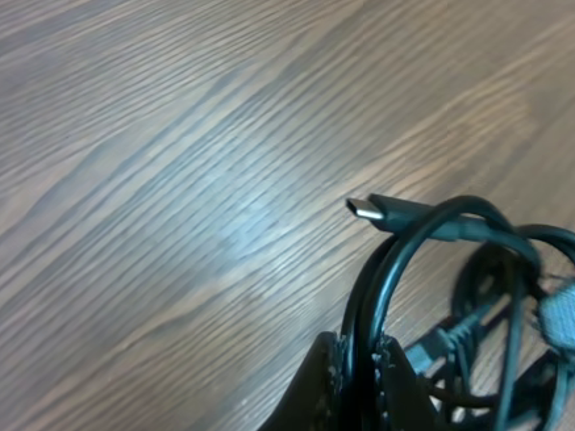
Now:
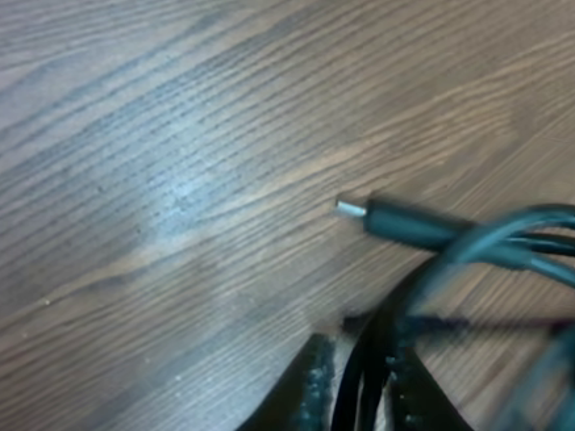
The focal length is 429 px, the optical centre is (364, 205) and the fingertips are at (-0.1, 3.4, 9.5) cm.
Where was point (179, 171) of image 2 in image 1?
[218, 216]
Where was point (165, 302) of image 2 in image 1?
[222, 335]
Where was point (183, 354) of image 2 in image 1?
[245, 379]
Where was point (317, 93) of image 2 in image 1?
[331, 124]
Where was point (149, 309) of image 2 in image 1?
[210, 342]
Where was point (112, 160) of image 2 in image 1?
[161, 217]
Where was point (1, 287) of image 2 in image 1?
[87, 338]
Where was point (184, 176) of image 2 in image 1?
[222, 220]
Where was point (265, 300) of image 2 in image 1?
[312, 321]
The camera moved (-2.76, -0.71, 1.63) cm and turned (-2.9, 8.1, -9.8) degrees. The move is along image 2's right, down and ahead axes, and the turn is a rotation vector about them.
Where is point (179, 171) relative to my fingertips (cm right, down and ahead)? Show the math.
In image 1: (218, 216)
Lens distortion: small
With the camera's turn undone = (218, 216) rotated by (2.9, -8.1, 9.8) degrees = (149, 162)
Parallax in x = 149 - 179 = -30 px
Pixels from centre = 149 - 364 = -215 px
Depth = (focal length × move right - pixels from centre × move ahead) / parallax = (429 × (-2.76) - (-215) × 1.63) / (-30) = (-1184.04 - (-350.45)) / (-30) = -833.59 / (-30) = 27.8 cm
Right of the camera = (x - centre x) × depth / focal length = (179 - 364) × 27.8 / 429 = -12.0 cm
Down from the camera = (y - centre y) × depth / focal length = (171 - 205) × 27.8 / 429 = -2.2 cm
From the fingertips = (right, down, depth) - fingertips = (-12.0, -2.2, 27.8) - (-0.1, 3.4, 9.5) = (-11.9, -5.6, 18.3) cm
If I closed now, would that point be between the fingertips? no
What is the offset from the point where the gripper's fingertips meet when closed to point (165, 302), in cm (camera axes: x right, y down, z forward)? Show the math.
In image 1: (222, 335)
Lens distortion: small
With the camera's turn undone = (222, 335) rotated by (2.9, -8.1, 9.8) degrees = (134, 287)
Parallax in x = 134 - 165 = -31 px
Pixels from centre = 134 - 364 = -230 px
Depth = (focal length × move right - pixels from centre × move ahead) / parallax = (429 × (-2.76) - (-230) × 1.63) / (-31) = (-1184.04 - (-374.9)) / (-31) = -809.14 / (-31) = 26.1 cm
Right of the camera ≈ -12.2 cm
Down from the camera ≈ 6.0 cm
From the fingertips = (right, down, depth) - fingertips = (-12.2, 6.0, 26.1) - (-0.1, 3.4, 9.5) = (-12.1, 2.6, 16.6) cm
If I closed now, would that point be between the fingertips? no
